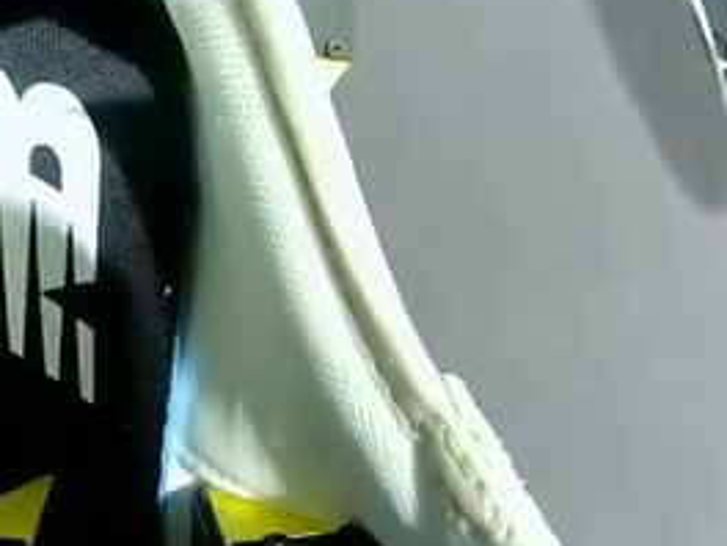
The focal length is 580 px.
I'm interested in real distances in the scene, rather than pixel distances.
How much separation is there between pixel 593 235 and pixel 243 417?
6.71 inches

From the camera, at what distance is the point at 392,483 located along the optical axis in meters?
0.071

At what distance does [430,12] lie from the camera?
0.612 ft

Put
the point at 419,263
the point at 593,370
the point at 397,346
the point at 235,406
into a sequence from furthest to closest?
the point at 593,370
the point at 419,263
the point at 235,406
the point at 397,346

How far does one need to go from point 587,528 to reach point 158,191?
0.206m

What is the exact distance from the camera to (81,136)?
0.086 m

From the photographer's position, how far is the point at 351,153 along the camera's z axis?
16.4cm

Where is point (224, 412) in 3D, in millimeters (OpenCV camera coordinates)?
(-22, 23, 91)

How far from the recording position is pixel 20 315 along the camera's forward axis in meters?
0.083

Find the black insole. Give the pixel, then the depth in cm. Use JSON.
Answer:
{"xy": [17, 219], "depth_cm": 8.2}

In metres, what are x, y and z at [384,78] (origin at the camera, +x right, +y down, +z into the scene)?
(0.009, -0.058, 0.173)

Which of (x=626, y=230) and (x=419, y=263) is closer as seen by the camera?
(x=419, y=263)

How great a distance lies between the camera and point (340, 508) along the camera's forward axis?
0.080 m

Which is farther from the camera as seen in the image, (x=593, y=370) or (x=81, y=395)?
(x=593, y=370)

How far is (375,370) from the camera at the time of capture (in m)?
0.069

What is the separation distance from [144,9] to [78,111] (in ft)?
0.073

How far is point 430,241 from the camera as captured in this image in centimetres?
17.4

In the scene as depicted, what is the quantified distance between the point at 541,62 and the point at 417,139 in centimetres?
7.7
